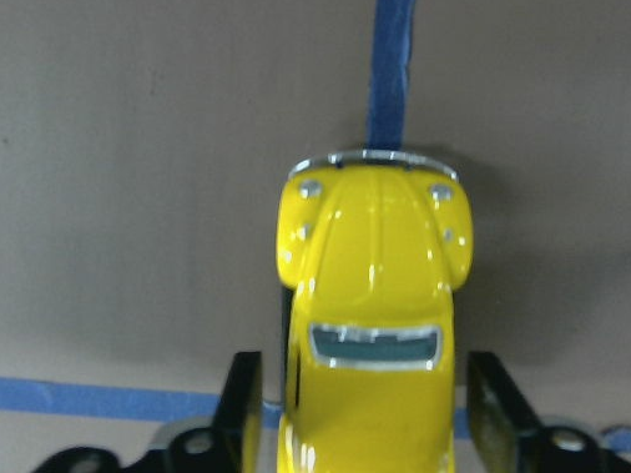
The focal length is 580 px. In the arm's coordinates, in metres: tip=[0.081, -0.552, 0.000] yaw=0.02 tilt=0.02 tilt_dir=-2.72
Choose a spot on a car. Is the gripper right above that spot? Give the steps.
Car: pixel (374, 298)
Spot straight below the gripper: (363, 383)
Gap right in the picture ~ 0.002 m
Gap up in the picture ~ 0.032 m
Picture right, in the arm's axes = (cos(yaw), sin(yaw)) = (cos(0.02), sin(0.02)) = (1.000, 0.020)
Picture up, in the arm's axes = (-sin(yaw), cos(yaw)) = (-0.020, 1.000)
Move = gap right * picture right + gap up * picture up = 0.002 * (1.000, 0.020) + 0.032 * (-0.020, 1.000) = (0.001, 0.032) m
Target = tip + move = (0.081, -0.552) + (0.001, 0.032) = (0.082, -0.520) m
Length of the move = sqrt(0.001**2 + 0.032**2) = 0.032 m
Lined up (within 0.02 m)? 0.032 >= 0.02, so no
